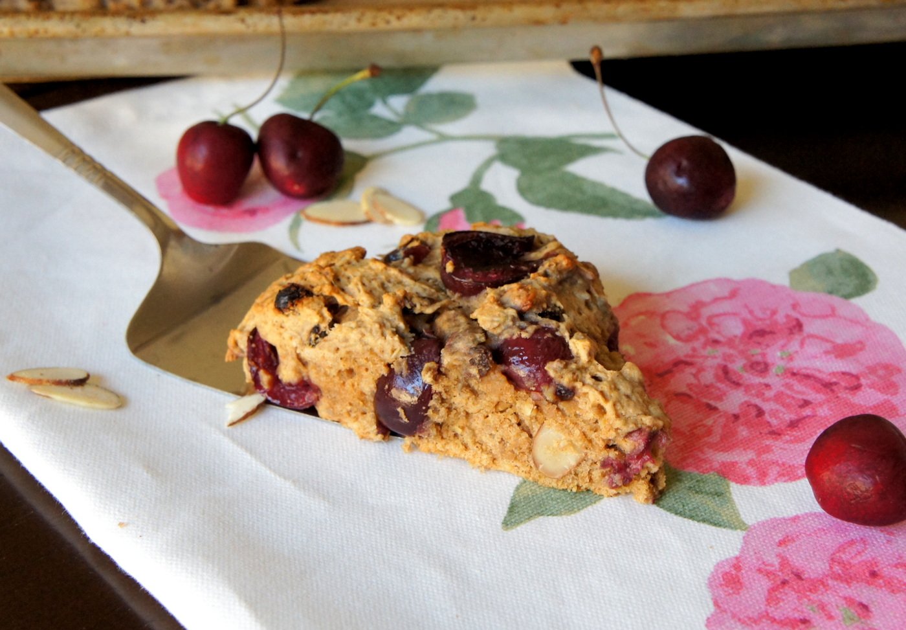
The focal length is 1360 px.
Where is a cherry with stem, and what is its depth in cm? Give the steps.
Pixel: (681, 168)
Edges: (590, 54), (724, 210)
Size in the image = √((724 − 590)² + (210 − 54)²) = 206 px
Real size ≈ 5.8 cm
Distance from the camera = focal length × real size / size in the image = 1360 × 5.8 / 206 = 38.3 cm
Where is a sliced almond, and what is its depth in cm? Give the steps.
Pixel: (81, 395)
Edges: (31, 389), (121, 401)
Size in the image = √((121 − 31)² + (401 − 389)²) = 91 px
Real size ≈ 2.2 cm
Distance from the camera = focal length × real size / size in the image = 1360 × 2.2 / 91 = 32.9 cm
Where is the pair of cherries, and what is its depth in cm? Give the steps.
Pixel: (274, 146)
Edges: (178, 171), (378, 74)
Size in the image = √((378 − 178)² + (171 − 74)²) = 222 px
Real size ≈ 6.6 cm
Distance from the camera = focal length × real size / size in the image = 1360 × 6.6 / 222 = 40.4 cm
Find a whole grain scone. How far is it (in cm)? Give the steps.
Pixel: (466, 358)
Edges: (255, 300), (668, 419)
Size in the image = √((668 − 255)² + (419 − 300)²) = 430 px
Real size ≈ 9.9 cm
Distance from the camera = focal length × real size / size in the image = 1360 × 9.9 / 430 = 31.3 cm
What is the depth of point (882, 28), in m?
0.44
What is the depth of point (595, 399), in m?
0.30
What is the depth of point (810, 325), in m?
0.35
